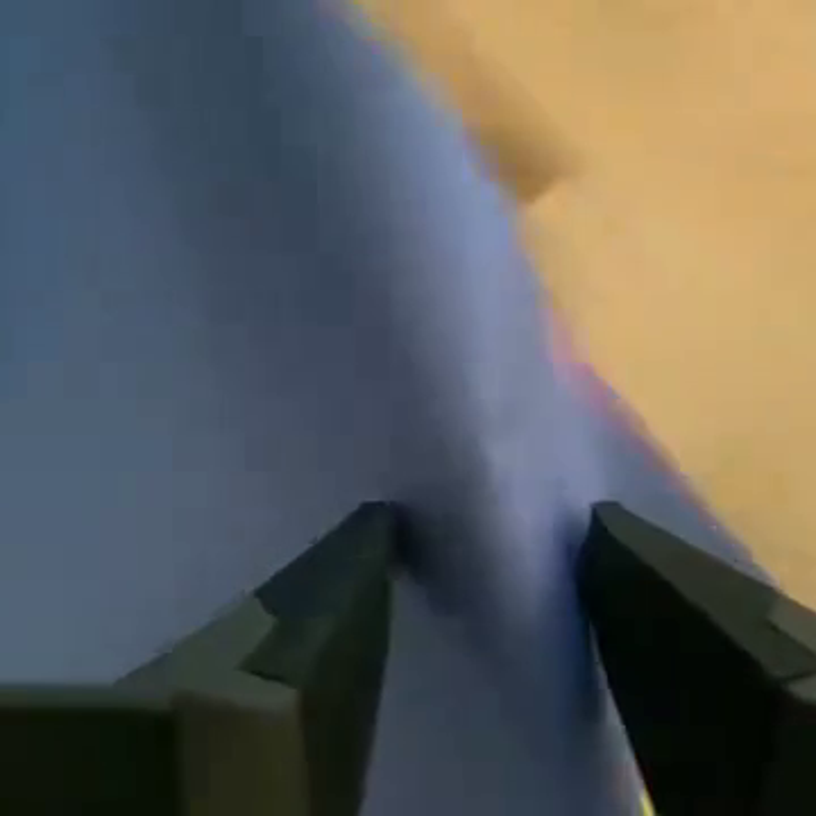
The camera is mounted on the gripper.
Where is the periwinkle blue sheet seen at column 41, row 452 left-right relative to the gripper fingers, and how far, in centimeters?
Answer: left: 8.8
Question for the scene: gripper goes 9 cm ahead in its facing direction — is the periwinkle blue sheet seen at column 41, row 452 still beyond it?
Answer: Nope.
